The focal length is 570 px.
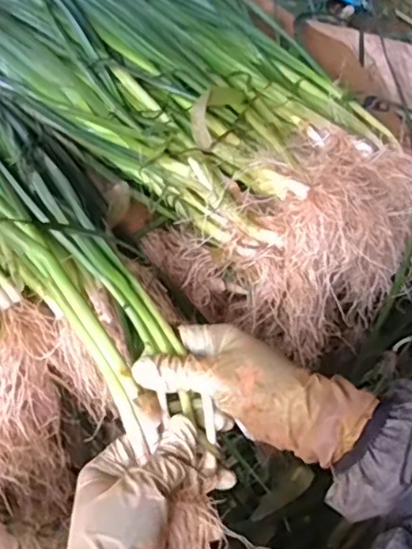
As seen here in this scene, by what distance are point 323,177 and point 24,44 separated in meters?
0.37

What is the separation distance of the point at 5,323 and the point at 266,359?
233 mm

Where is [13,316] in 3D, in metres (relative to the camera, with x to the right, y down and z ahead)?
(-0.162, 0.036, 0.480)

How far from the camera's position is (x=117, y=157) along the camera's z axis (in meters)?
0.56

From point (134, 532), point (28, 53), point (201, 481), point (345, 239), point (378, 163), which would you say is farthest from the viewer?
point (28, 53)

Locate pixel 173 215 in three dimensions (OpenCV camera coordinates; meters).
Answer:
(-0.031, -0.056, 0.546)

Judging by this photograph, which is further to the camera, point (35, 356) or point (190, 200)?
point (190, 200)

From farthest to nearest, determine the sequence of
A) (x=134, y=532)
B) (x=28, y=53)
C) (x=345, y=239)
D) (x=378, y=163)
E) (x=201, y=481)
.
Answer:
(x=28, y=53) → (x=378, y=163) → (x=345, y=239) → (x=201, y=481) → (x=134, y=532)

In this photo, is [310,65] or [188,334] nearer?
[188,334]

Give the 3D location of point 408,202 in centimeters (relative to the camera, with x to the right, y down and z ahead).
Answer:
(18.1, -6.4, 51.5)

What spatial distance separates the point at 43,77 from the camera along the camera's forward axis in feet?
1.99

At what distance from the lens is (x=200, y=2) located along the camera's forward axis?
72.5cm

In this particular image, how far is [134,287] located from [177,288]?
0.11 metres

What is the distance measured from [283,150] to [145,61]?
0.624ft

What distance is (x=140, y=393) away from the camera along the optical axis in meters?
0.38

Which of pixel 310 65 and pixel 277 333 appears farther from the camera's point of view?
pixel 310 65

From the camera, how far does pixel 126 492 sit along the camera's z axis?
1.075 ft

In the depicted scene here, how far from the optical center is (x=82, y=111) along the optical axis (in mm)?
579

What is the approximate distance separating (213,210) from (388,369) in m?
0.41

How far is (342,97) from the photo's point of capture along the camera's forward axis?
24.63 inches

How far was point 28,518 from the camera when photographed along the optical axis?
2.125ft

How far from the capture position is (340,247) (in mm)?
479

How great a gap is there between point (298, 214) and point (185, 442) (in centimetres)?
22.0
